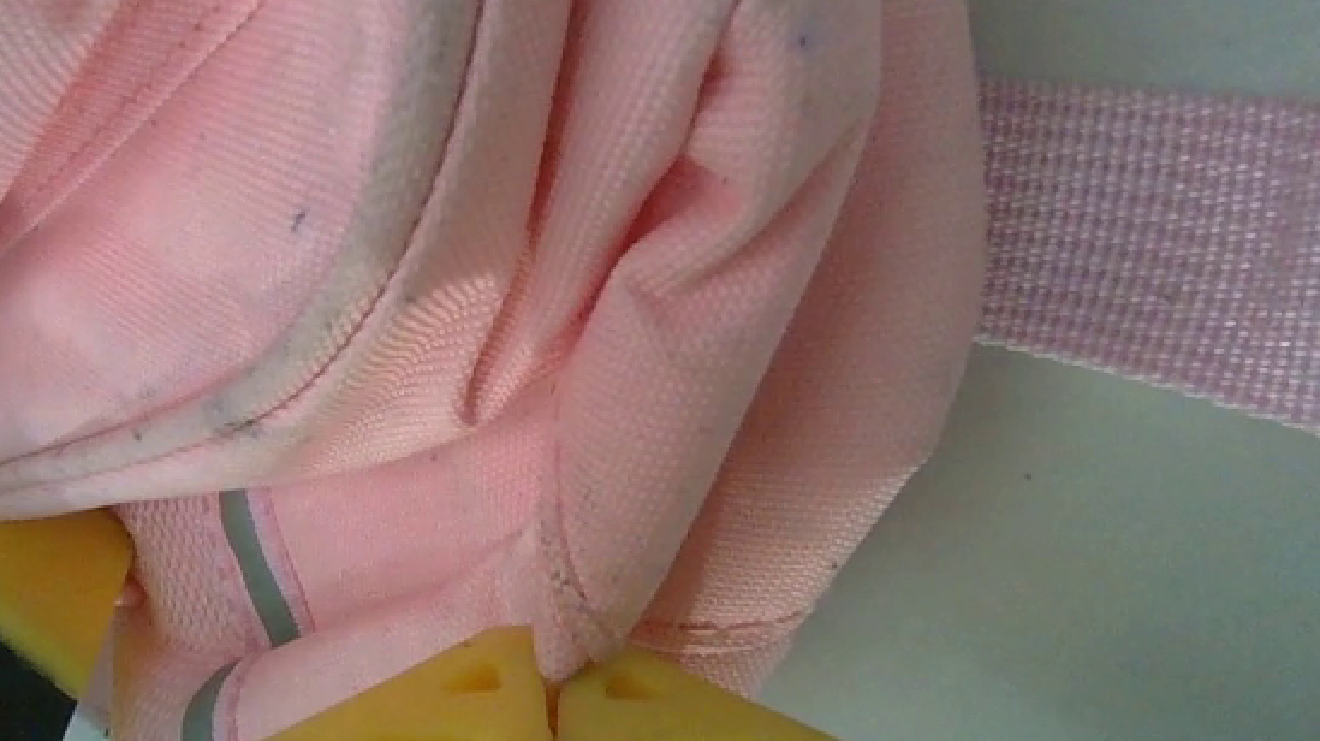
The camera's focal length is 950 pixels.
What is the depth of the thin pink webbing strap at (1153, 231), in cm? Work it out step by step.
Real span ~ 2.5 cm
Edges: (1143, 380), (1163, 92)
Apparent span = sqrt((1163 - 1143)**2 + (380 - 92)**2) = 289 px
Depth = focal length * real span / apparent span = 950 * 2.5 / 289 = 8.2 cm
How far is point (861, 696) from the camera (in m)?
0.11
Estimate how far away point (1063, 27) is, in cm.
8.5
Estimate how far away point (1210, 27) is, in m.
0.08
